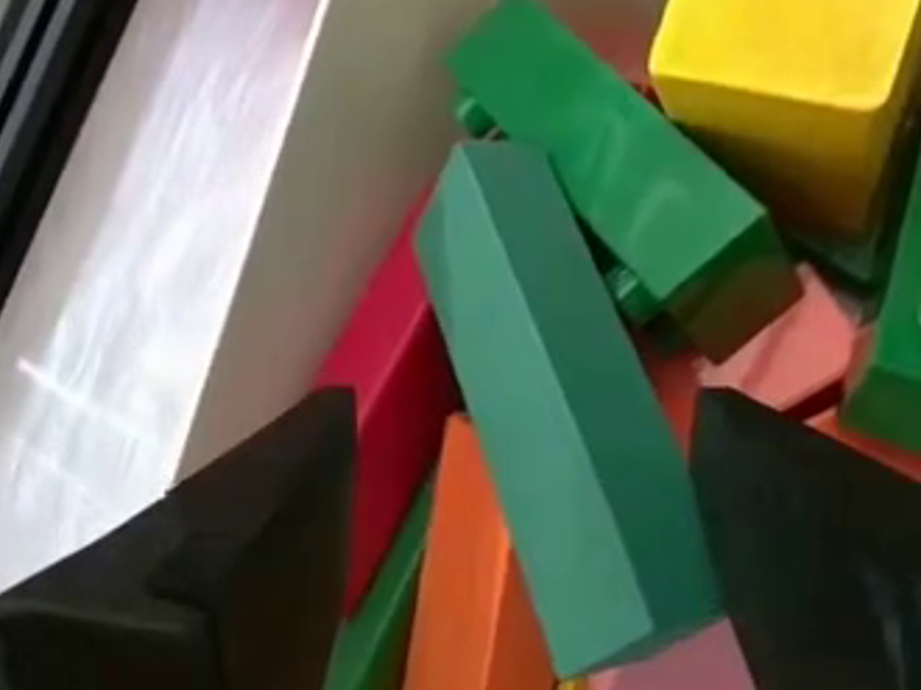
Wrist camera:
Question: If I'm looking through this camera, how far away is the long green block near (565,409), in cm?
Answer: That's 11.5 cm.

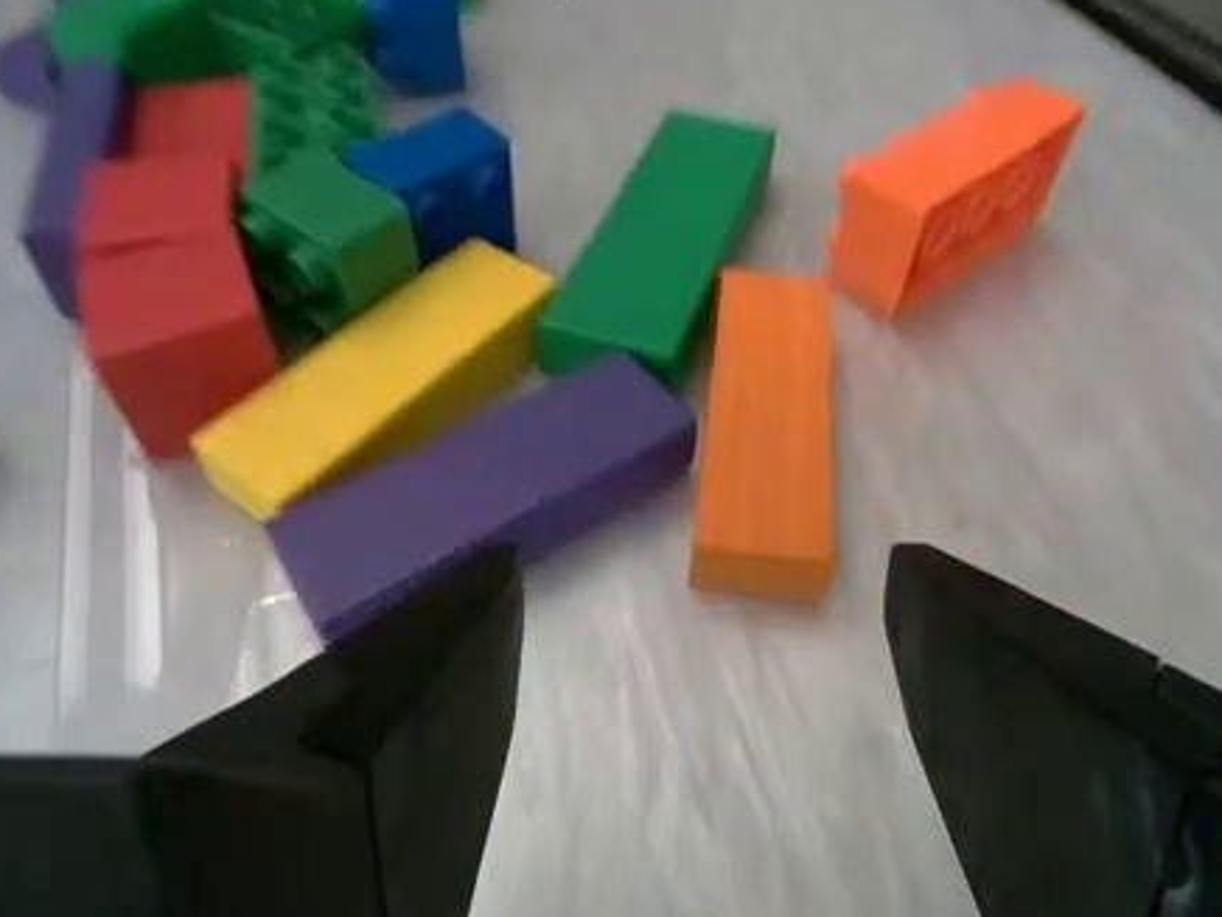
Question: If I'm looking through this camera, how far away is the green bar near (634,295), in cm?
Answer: That's 19.2 cm.

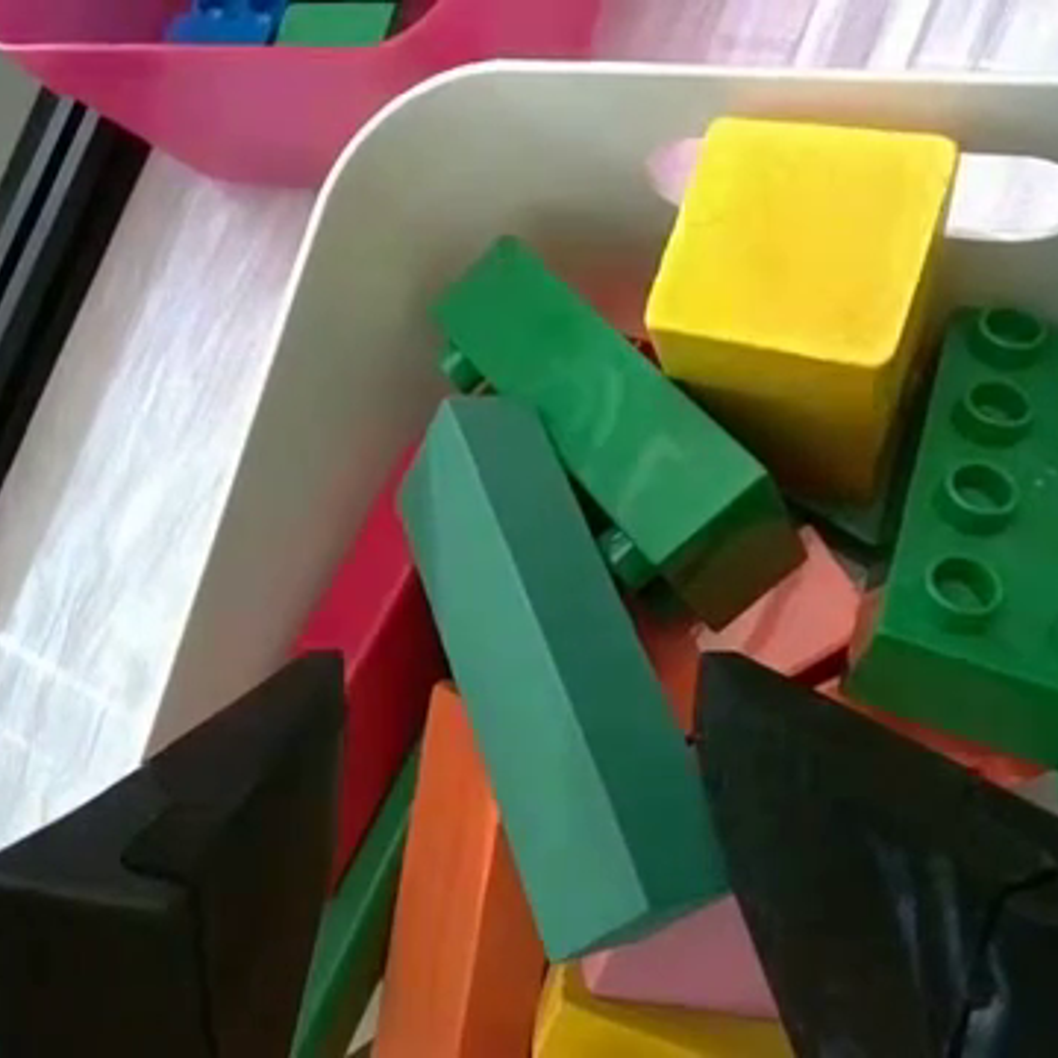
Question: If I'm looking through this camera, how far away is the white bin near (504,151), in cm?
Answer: That's 14.6 cm.

